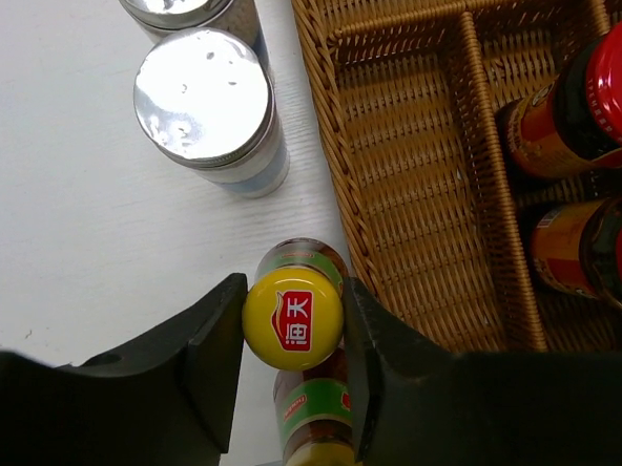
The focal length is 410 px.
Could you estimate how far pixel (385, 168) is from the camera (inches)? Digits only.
12.3
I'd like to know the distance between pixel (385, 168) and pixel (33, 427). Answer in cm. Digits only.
29.3
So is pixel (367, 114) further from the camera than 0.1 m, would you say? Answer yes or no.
yes
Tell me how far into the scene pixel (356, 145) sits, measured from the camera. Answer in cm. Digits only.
31.3
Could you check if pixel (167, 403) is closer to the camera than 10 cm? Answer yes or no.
yes
